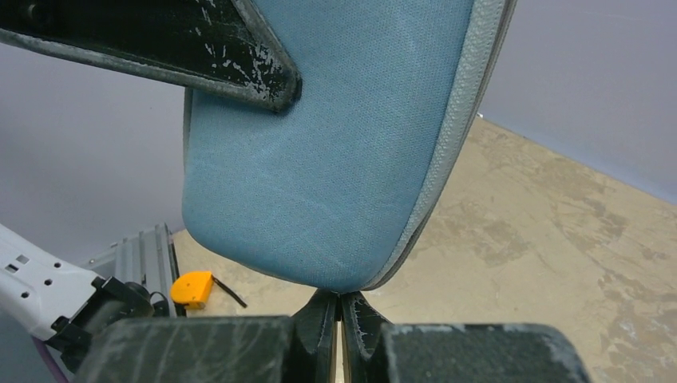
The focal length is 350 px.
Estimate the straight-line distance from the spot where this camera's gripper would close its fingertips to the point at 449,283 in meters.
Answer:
0.370

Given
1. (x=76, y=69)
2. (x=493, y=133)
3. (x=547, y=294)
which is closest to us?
(x=547, y=294)

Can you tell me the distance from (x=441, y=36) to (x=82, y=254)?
0.759 metres

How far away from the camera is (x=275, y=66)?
0.098m

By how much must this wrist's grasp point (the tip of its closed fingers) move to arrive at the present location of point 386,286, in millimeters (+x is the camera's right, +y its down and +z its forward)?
(61, 91, 343)

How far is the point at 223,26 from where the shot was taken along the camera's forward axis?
0.099 m

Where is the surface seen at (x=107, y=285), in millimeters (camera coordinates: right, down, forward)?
(-249, 94, 359)

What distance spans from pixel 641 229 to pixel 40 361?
2.828ft

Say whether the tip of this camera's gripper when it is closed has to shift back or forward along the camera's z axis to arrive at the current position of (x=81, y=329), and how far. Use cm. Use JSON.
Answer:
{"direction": "forward", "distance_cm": 18.5}

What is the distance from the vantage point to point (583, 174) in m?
0.601

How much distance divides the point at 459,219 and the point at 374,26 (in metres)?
0.516

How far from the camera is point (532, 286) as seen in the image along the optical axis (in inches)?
17.76

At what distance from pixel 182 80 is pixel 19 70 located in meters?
0.538

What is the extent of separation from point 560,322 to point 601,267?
11.2 centimetres

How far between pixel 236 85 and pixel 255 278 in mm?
478

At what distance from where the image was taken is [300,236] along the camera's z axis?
0.102m

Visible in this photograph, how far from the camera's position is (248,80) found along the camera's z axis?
3.94 inches

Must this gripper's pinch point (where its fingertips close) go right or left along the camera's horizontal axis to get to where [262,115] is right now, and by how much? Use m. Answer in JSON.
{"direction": "left", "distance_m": 0.023}

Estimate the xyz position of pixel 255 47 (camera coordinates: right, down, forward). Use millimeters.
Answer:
(-25, -42, 97)

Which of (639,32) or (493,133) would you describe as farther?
(493,133)

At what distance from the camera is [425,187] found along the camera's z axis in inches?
3.82

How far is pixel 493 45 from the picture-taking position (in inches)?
3.37

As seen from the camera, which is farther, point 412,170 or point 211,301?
point 211,301

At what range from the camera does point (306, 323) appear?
0.087 meters

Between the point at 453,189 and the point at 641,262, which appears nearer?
the point at 641,262

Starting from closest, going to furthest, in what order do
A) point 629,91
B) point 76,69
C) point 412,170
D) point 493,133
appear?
point 412,170
point 76,69
point 629,91
point 493,133

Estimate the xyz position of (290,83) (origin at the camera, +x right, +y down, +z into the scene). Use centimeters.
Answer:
(-1.5, -3.2, 9.8)
